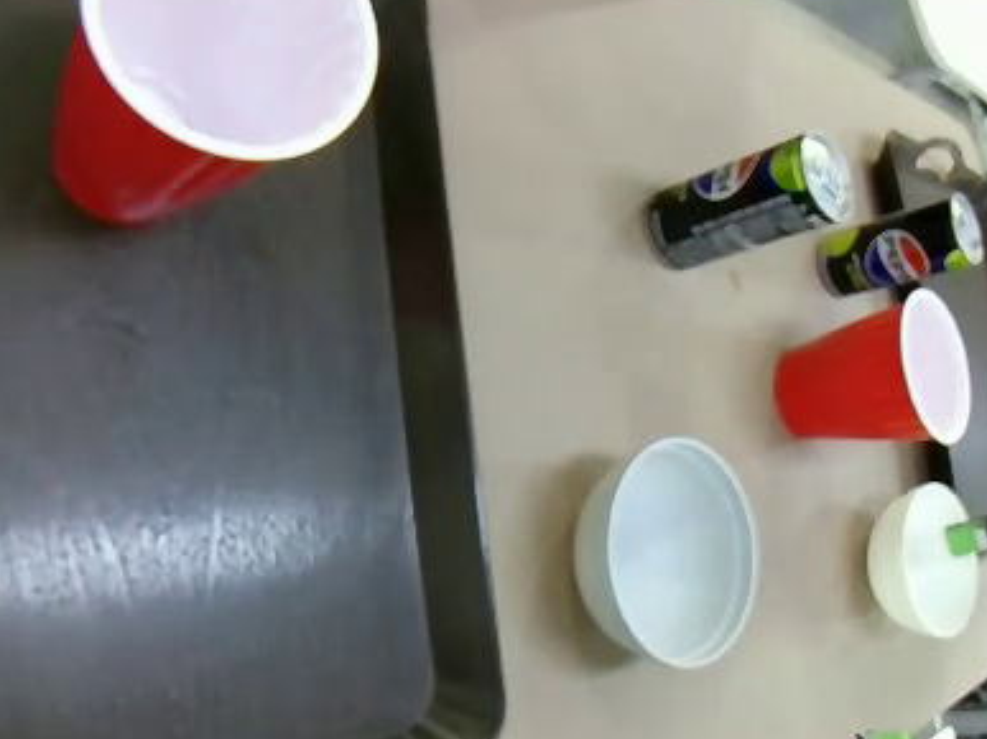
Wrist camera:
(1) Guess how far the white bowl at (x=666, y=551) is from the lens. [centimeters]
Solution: 48.8 cm or so.
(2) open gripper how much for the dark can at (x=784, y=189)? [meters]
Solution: Probably around 0.047 m.
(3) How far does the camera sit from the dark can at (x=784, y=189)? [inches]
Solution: It's about 18.2 in away.
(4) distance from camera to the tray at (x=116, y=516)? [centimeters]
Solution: That's 30.4 cm.
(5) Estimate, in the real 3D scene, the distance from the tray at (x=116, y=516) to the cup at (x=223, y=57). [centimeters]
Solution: approx 16.8 cm
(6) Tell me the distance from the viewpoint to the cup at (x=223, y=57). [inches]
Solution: I'd say 11.7 in.
